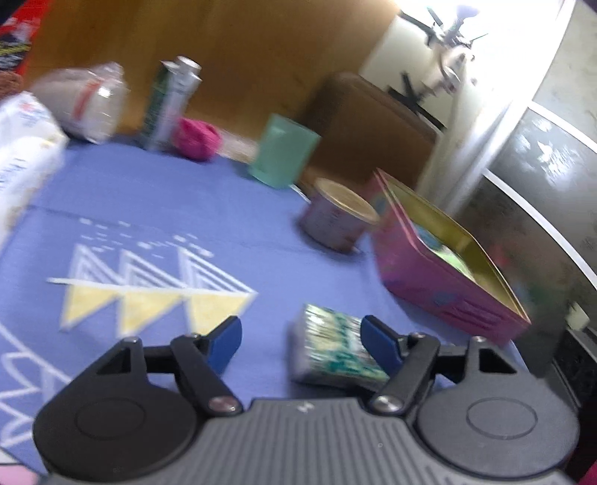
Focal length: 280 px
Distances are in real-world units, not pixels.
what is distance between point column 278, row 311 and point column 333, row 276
92 mm or so.
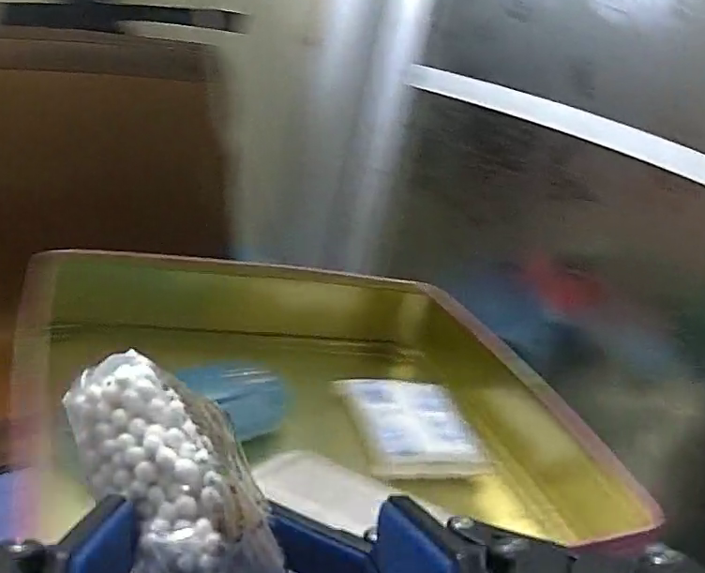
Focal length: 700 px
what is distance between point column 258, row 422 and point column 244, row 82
364 mm or so.
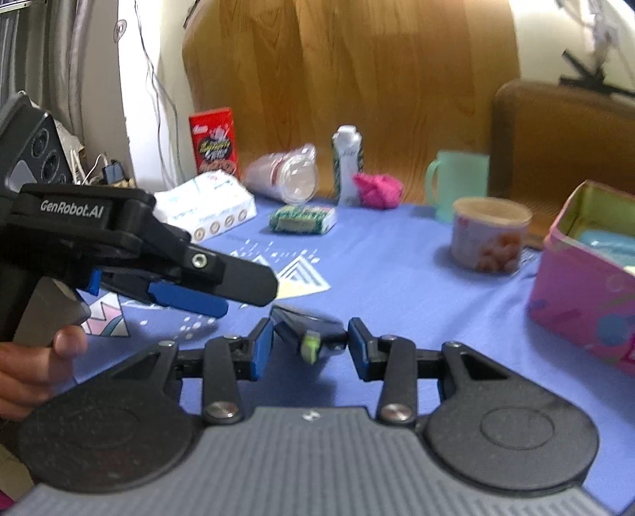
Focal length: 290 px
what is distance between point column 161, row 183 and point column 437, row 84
796 mm or so.
